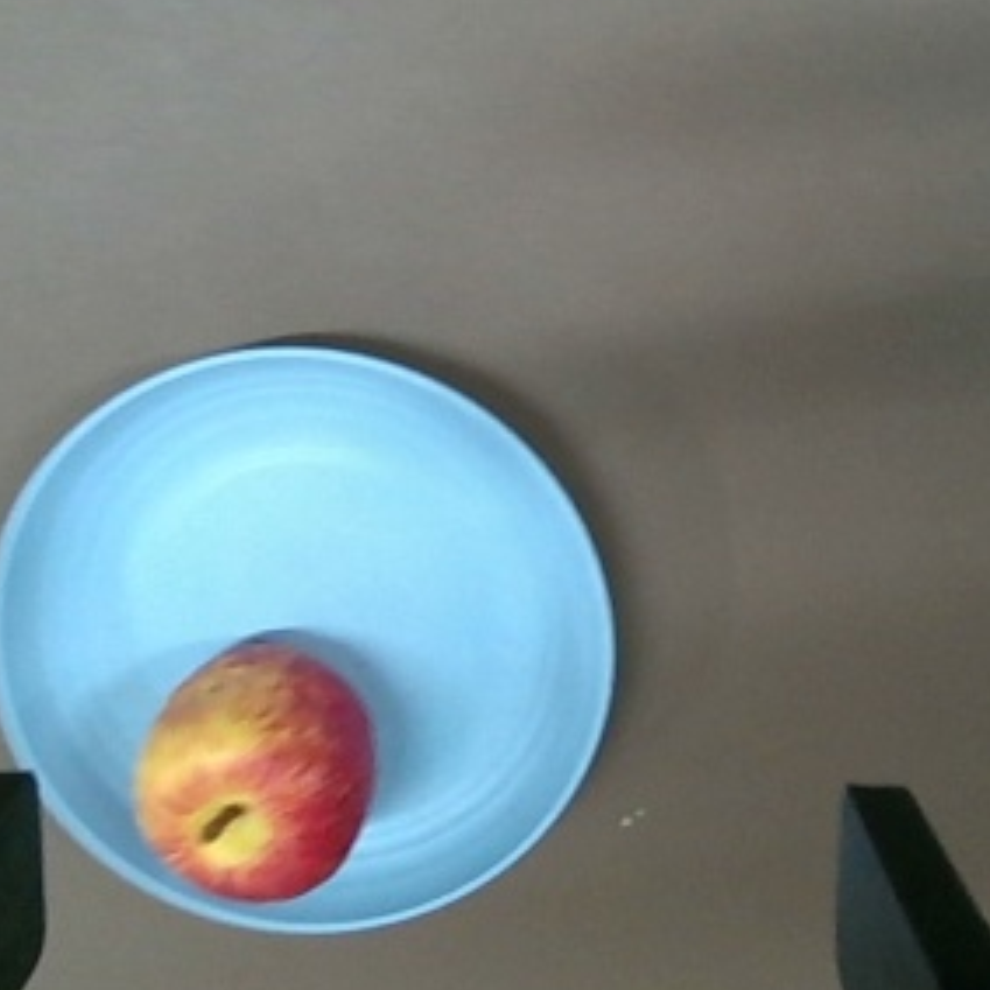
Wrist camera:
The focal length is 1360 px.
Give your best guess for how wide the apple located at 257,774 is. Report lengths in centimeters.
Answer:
7.0 cm
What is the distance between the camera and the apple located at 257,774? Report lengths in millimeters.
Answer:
397 mm
